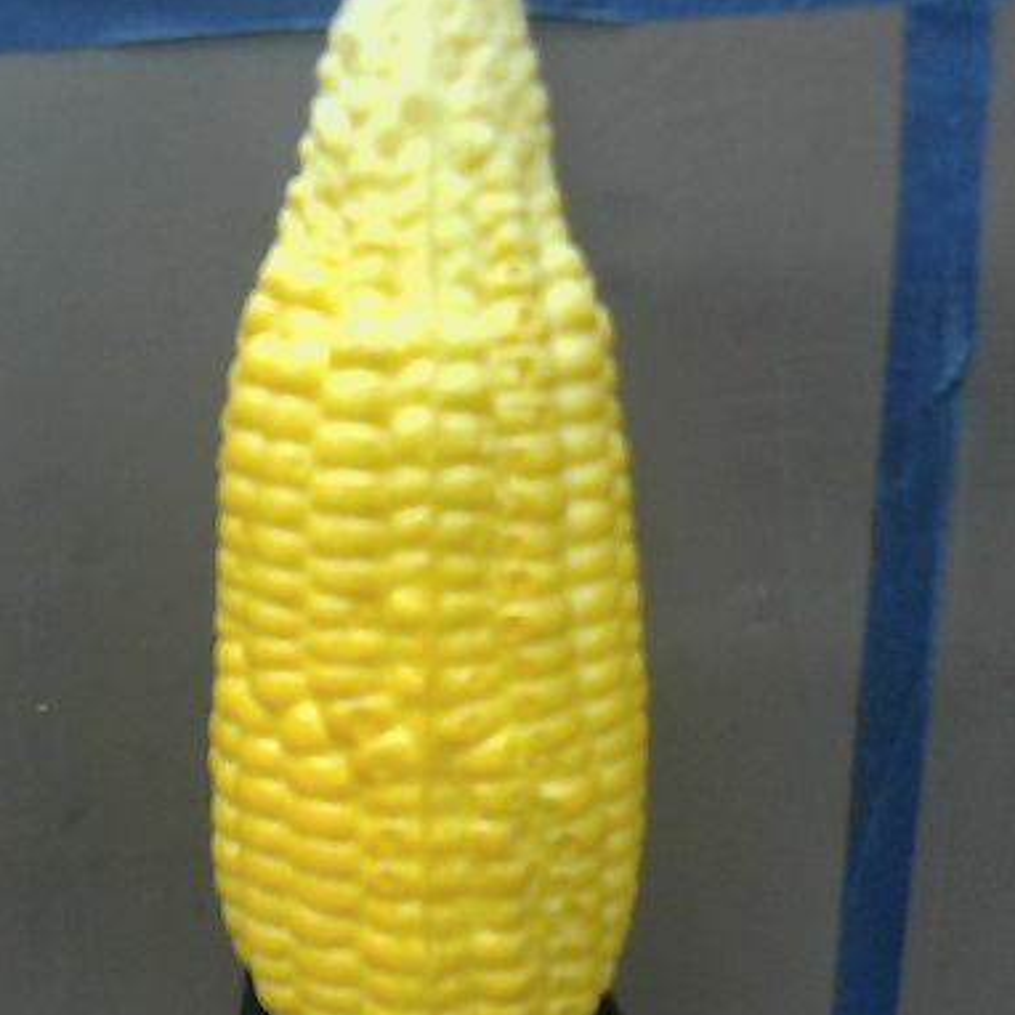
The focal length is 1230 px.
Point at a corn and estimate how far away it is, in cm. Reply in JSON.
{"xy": [431, 710], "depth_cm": 11.3}
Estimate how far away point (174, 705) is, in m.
0.184
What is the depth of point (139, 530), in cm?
17.6
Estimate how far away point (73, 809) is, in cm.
19.2
